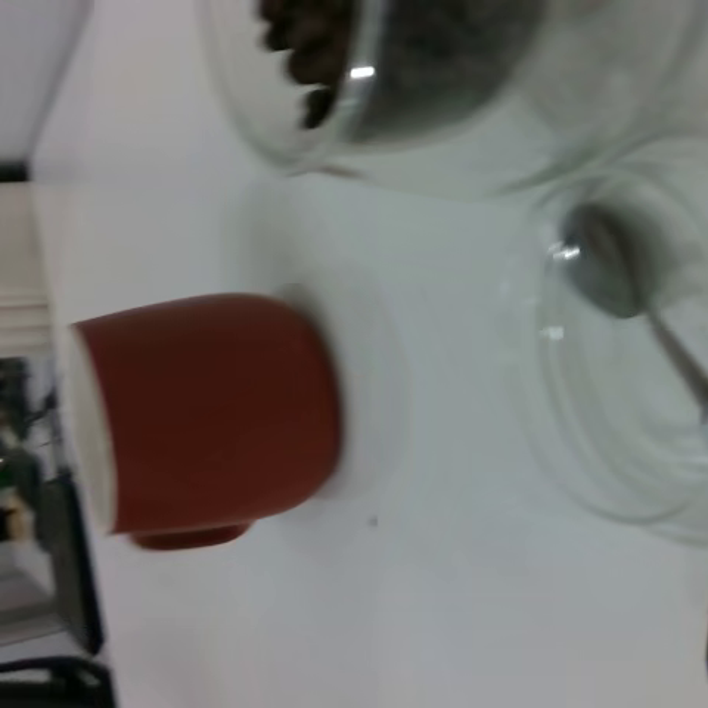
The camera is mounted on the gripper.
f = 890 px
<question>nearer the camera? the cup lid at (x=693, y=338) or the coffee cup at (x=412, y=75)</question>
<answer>The coffee cup.</answer>
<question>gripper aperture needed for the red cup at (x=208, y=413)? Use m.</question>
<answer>0.112 m.</answer>
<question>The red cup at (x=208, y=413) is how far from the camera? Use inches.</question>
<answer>12.7 in.</answer>
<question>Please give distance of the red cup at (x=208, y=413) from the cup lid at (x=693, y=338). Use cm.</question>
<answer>19.2 cm.</answer>
